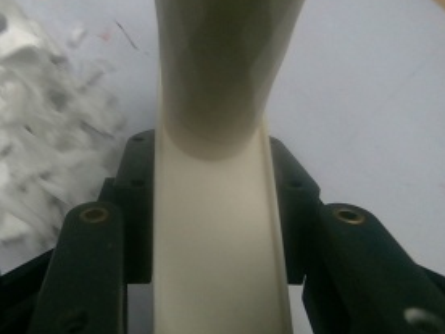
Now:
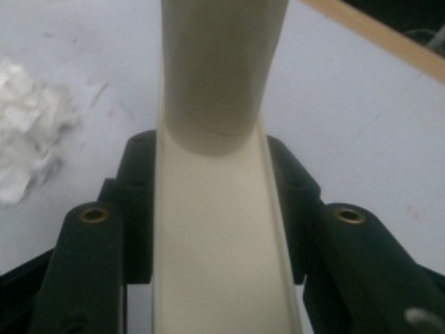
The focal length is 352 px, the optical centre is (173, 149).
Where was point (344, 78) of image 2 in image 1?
[380, 21]
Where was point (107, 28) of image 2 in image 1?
out of view
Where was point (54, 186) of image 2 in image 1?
[27, 133]
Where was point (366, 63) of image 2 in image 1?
[404, 6]
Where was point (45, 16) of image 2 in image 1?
out of view
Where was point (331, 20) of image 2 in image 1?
out of view
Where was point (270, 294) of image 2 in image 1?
moved
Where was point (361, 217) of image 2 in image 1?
on the gripper
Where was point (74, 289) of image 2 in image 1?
on the gripper
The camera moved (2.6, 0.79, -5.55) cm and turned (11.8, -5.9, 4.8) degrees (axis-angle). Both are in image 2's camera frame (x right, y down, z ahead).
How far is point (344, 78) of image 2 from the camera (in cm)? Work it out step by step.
In image 1: (380, 21)
Lens distortion: small
With the camera's turn undone = (380, 21) rotated by (-11.8, 5.9, -4.8) degrees = (409, 75)
Shift in x = 409 - 344 = 65 px
Pixels from centre = 409 - 173 = 236 px
Depth = (focal length × move right - pixels from centre × move ahead) / shift = (352 × 2.6 - 236 × (-5.55)) / 65 = (915.2 - (-1309.8)) / 65 = 2225 / 65 = 34.2 cm
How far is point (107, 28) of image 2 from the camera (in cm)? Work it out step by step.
In image 1: out of view, so can't triangulate
Depth by eye ≈ 33.4 cm
